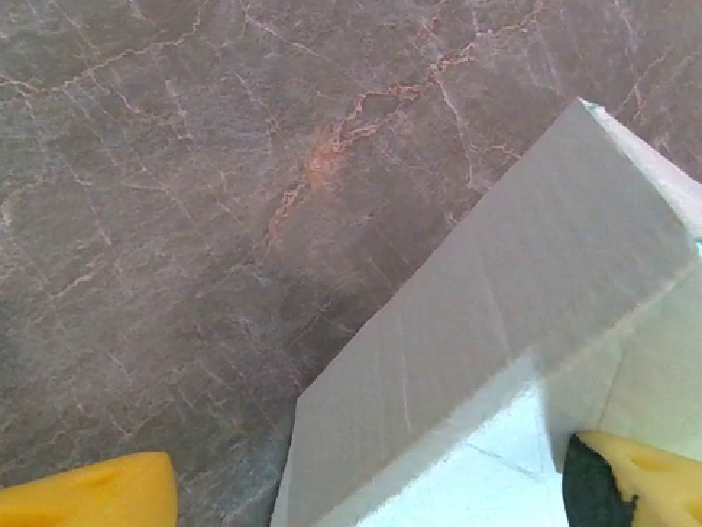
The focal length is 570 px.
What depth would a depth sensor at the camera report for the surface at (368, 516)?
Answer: ~11 centimetres
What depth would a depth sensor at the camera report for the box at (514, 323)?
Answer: ~9 centimetres
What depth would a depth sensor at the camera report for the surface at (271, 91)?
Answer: ~16 centimetres
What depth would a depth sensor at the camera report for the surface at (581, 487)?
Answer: ~9 centimetres
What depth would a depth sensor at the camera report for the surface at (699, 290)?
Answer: ~7 centimetres
